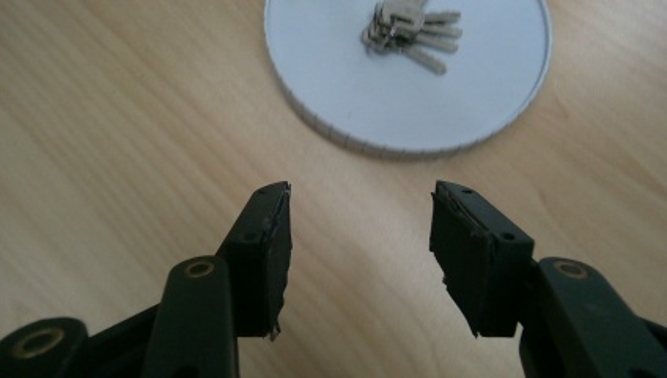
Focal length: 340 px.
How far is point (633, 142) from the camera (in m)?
0.198
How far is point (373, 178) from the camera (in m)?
0.188
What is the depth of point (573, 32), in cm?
21.5
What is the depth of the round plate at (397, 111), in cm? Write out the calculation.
True size ≈ 15.2 cm
Edge pixels: (280, 77), (543, 77)
Apparent size = 543 − 280 = 263 px
Depth = focal length × true size ÷ apparent size = 340 × 15.2 ÷ 263 = 19.7 cm
